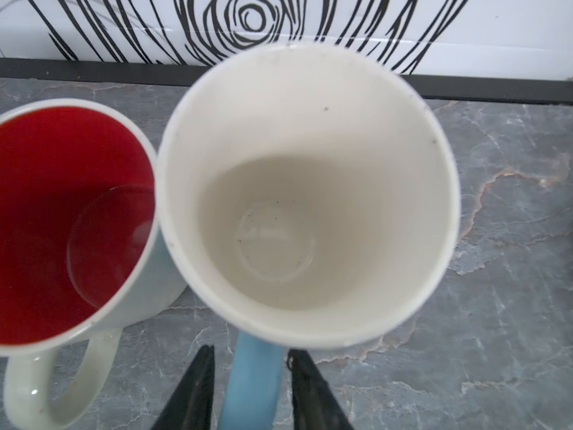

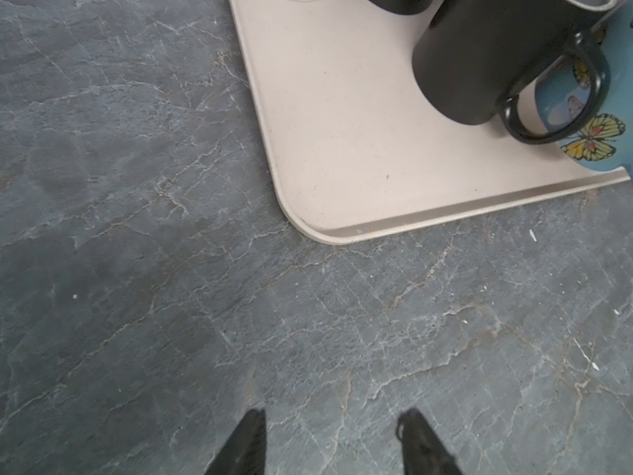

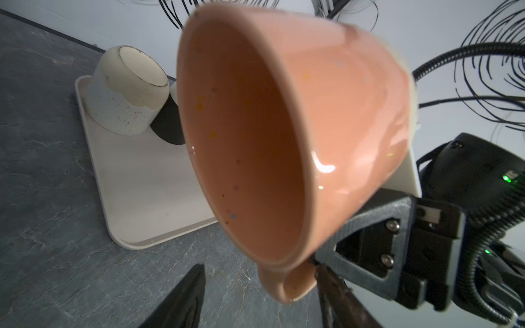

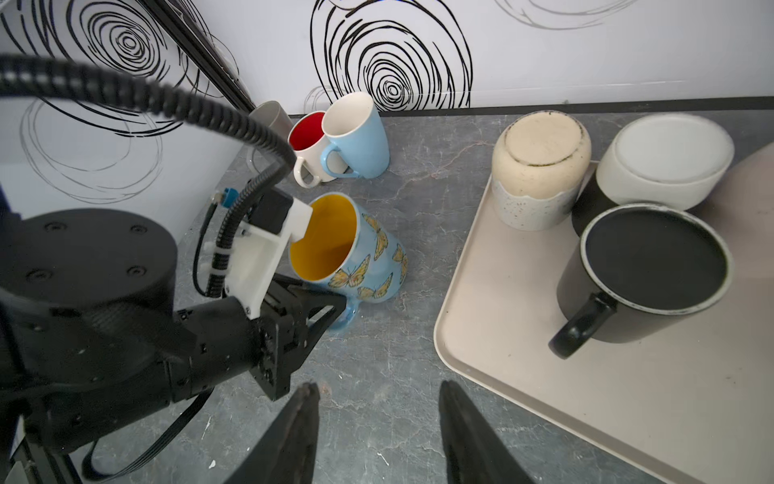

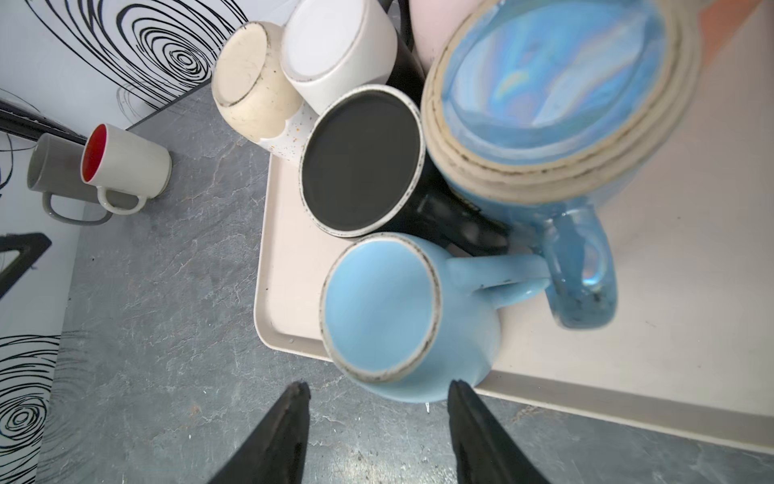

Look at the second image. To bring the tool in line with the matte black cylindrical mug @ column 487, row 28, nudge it right.
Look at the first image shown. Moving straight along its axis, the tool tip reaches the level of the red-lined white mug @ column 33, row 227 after 5.3 centimeters.
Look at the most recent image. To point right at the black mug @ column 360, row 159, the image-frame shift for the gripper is up.
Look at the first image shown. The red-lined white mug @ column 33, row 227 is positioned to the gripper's left.
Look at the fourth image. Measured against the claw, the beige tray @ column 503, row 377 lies right.
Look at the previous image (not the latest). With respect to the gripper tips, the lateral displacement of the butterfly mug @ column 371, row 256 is 0.3 centimeters left.
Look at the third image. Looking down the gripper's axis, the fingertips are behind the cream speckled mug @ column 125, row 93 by 20.1 centimeters.
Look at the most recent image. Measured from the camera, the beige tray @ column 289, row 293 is 27.8 centimeters away.
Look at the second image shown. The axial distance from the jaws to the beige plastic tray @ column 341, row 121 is 17.2 centimeters.
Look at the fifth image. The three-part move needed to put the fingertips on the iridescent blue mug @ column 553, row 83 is 5.7 centimeters right, 9.0 centimeters up and 3.5 centimeters forward.
